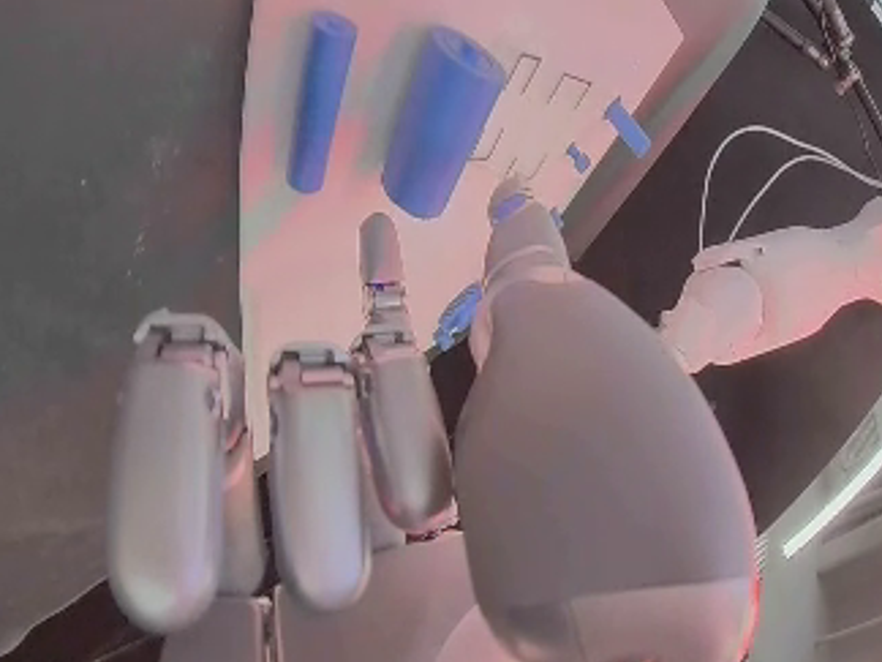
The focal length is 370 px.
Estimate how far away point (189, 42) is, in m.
0.073
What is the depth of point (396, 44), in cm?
12.1
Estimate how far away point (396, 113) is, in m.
0.148
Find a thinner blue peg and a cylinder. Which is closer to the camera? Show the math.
Thinner blue peg: pixel (322, 102), depth ≈ 10.0 cm
Cylinder: pixel (439, 121), depth ≈ 13.0 cm
Depths: 10.0 < 13.0
Closer to the camera: thinner blue peg
